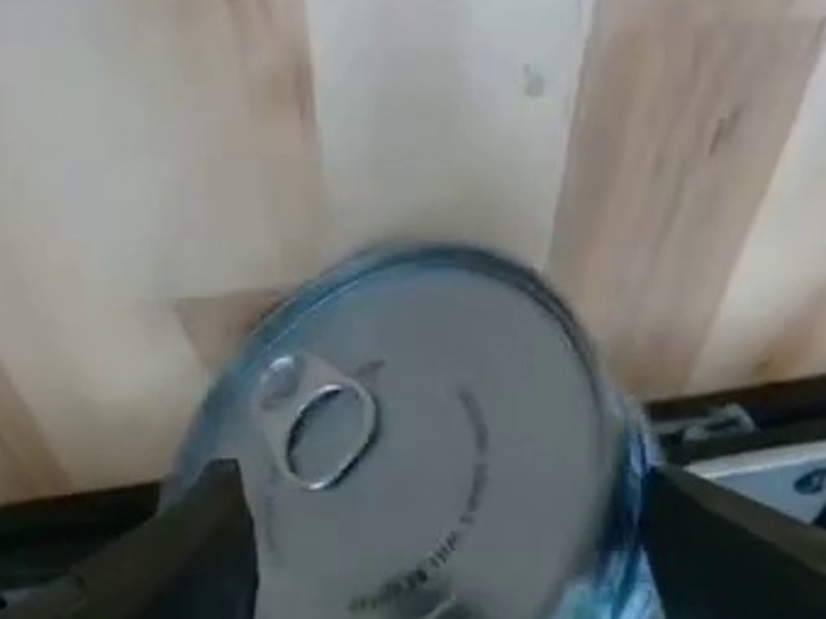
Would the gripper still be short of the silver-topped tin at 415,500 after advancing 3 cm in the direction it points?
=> No
